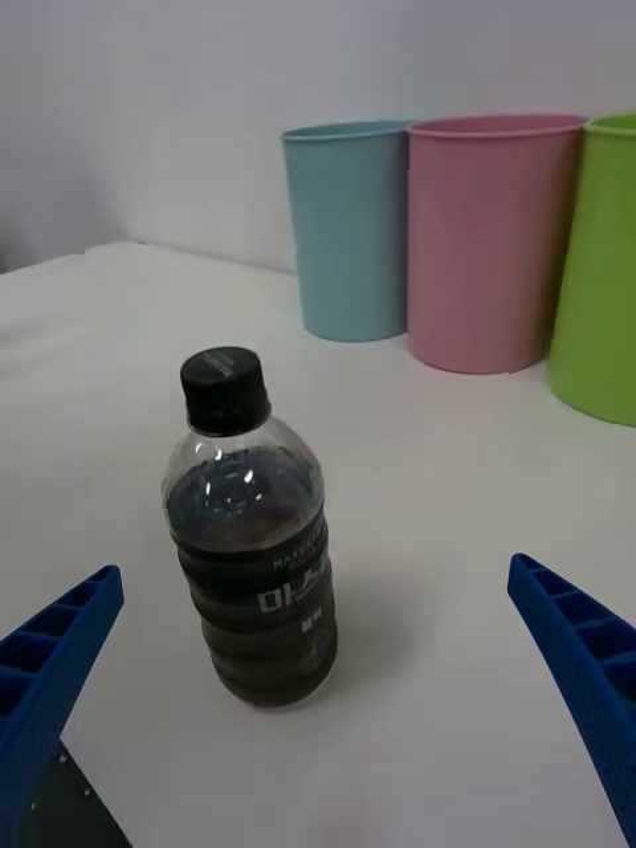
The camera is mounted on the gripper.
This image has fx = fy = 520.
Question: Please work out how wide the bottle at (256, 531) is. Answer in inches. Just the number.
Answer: 2.5

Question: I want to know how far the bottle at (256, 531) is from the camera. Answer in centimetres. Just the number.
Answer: 20.0

